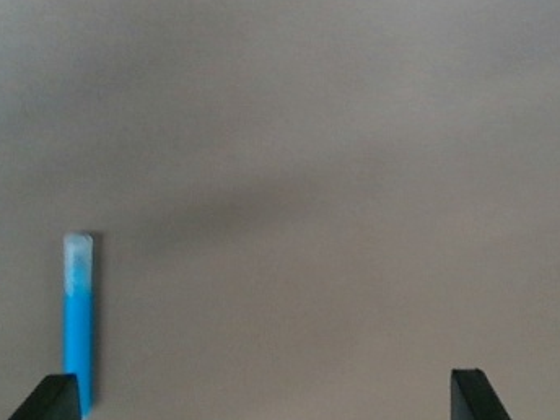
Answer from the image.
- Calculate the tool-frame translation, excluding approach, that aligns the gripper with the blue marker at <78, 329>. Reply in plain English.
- The alignment correction needed for the blue marker at <78, 329> in the gripper frame is 12.5 cm to the left and 7.0 cm down.
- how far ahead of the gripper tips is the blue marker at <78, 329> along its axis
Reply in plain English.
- The along-axis distance from the fingertips to the blue marker at <78, 329> works out to 20.7 cm.
